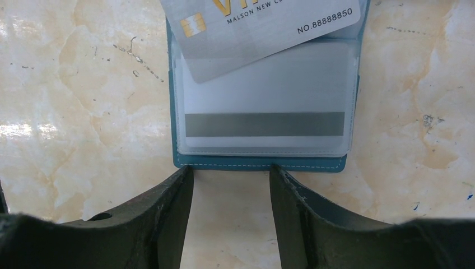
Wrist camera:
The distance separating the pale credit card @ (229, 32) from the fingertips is 0.08 m.
